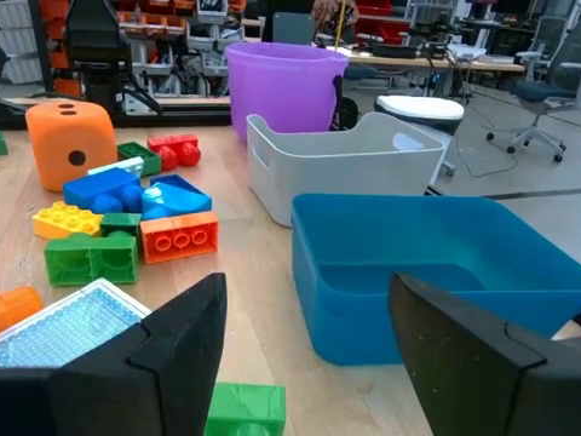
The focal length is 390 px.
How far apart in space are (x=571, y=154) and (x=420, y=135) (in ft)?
12.947

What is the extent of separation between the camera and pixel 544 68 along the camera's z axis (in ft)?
12.605

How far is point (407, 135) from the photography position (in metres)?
0.480

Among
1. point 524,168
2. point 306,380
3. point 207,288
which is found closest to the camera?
point 207,288

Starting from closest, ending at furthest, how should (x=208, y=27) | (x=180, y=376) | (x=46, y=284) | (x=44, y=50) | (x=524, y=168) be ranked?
1. (x=180, y=376)
2. (x=46, y=284)
3. (x=208, y=27)
4. (x=44, y=50)
5. (x=524, y=168)

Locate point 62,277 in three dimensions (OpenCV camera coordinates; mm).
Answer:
(-174, 46, 287)

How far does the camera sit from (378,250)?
35.4 cm

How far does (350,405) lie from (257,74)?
16.26 inches

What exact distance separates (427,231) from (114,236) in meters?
0.268

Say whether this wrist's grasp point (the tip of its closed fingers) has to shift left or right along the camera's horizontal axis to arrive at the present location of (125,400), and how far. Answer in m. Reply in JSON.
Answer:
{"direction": "left", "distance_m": 0.025}

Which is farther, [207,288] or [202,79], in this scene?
[202,79]

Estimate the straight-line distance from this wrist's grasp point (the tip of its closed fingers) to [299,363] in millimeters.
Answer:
163

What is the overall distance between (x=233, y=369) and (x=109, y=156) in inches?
11.28

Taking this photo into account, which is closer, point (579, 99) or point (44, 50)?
point (44, 50)

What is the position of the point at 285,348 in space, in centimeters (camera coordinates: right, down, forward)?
(-0.4, 8.8, 26.5)

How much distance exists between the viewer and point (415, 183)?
0.423 m

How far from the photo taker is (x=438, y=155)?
0.413m

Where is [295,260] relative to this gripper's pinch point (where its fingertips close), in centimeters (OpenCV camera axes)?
(-0.1, 1.4, 19.6)

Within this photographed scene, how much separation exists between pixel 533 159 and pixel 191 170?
3.652 m

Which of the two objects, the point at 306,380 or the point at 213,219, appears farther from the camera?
the point at 213,219

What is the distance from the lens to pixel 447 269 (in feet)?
1.188

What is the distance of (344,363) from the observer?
0.255 metres

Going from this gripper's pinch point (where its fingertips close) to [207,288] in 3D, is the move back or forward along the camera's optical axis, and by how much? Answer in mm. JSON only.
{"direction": "back", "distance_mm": 19}

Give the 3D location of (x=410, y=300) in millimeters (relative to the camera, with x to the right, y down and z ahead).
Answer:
(28, 19, 92)

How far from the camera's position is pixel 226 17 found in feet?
6.701

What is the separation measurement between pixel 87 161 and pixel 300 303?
0.277 m

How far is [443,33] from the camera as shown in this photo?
297.6cm
